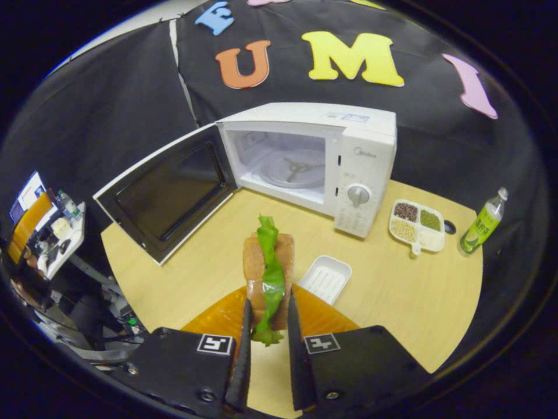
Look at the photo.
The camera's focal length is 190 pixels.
How big is the depth gap between the spot at pixel 311,78 and the spot at pixel 384,158 in centimetres?

26.9

Check: the spot at pixel 378,177 nearer than 50 cm to camera? (Y/N)

Y.

Does the spot at pixel 267,320 appear closer to the camera than the spot at pixel 168,210 in this picture? (Y/N)

Y.

Along the viewing direction, how far away is the spot at pixel 269,340 in centimetres?

9.5

